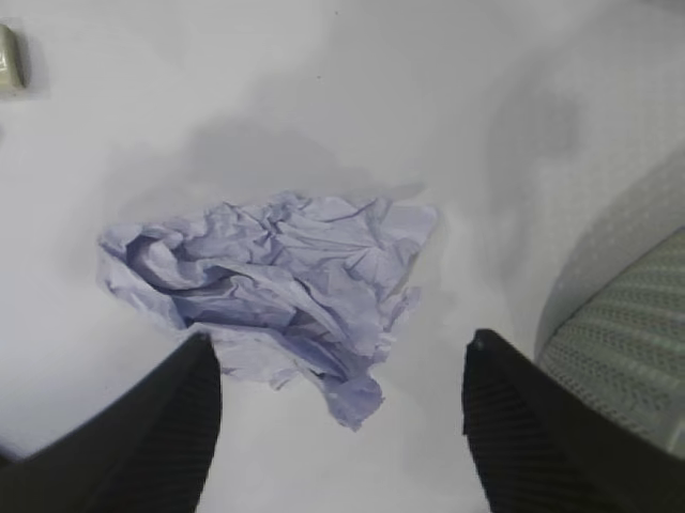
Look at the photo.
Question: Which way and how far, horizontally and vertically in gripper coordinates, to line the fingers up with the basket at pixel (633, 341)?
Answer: 102 mm to the right and 36 mm down

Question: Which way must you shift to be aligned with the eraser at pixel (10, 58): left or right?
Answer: left

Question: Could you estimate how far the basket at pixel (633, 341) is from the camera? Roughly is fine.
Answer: 184 mm

